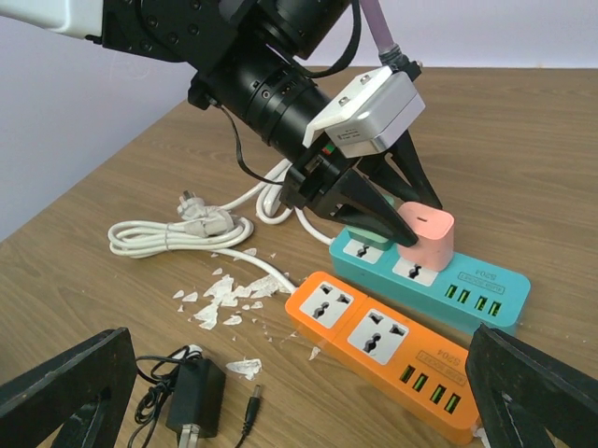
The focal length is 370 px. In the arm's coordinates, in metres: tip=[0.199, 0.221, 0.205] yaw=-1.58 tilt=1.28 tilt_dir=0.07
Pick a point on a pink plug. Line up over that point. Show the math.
Pink plug: at (433, 224)
Spot straight below the gripper: below the image
Gap right in the image ≈ 0.069 m
Gap up in the image ≈ 0.148 m
Image right, in the arm's axes = (cos(yaw), sin(yaw)) = (cos(-1.58), sin(-1.58)) = (-0.009, -1.000)
Image up, in the arm's axes = (-sin(yaw), cos(yaw)) = (1.000, -0.009)
Move = gap right · image right + gap up · image up = 0.069 · (-0.009, -1.000) + 0.148 · (1.000, -0.009) = (0.147, -0.070) m
Goal = tip + move = (0.199, 0.221) + (0.147, -0.070) = (0.346, 0.151) m
Length of the move = √(0.147² + (-0.070)²) = 0.163 m
Already lined up (within 0.02 m)? 0.163 ≥ 0.02, so no
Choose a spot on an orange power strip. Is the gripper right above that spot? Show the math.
Orange power strip: at (414, 364)
Spot straight below the gripper: below the image
Gap right in the image ≈ 0.034 m
Gap up in the image ≈ 0.066 m
Image right, in the arm's axes = (cos(yaw), sin(yaw)) = (cos(-1.58), sin(-1.58)) = (-0.009, -1.000)
Image up, in the arm's axes = (-sin(yaw), cos(yaw)) = (1.000, -0.009)
Move = gap right · image right + gap up · image up = 0.034 · (-0.009, -1.000) + 0.066 · (1.000, -0.009) = (0.066, -0.035) m
Goal = tip + move = (0.199, 0.221) + (0.066, -0.035) = (0.265, 0.186) m
Length of the move = √(0.066² + (-0.035)²) = 0.075 m
Lined up (within 0.02 m)? 0.075 ≥ 0.02, so no
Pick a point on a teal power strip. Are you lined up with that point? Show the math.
Teal power strip: at (474, 291)
Spot straight below the gripper: below the image
Gap right in the image ≈ 0.089 m
Gap up in the image ≈ 0.115 m
Image right, in the arm's axes = (cos(yaw), sin(yaw)) = (cos(-1.58), sin(-1.58)) = (-0.009, -1.000)
Image up, in the arm's axes = (-sin(yaw), cos(yaw)) = (1.000, -0.009)
Move = gap right · image right + gap up · image up = 0.089 · (-0.009, -1.000) + 0.115 · (1.000, -0.009) = (0.114, -0.090) m
Goal = tip + move = (0.199, 0.221) + (0.114, -0.090) = (0.313, 0.131) m
Length of the move = √(0.114² + (-0.090)²) = 0.145 m
Lined up (within 0.02 m)? 0.145 ≥ 0.02, so no
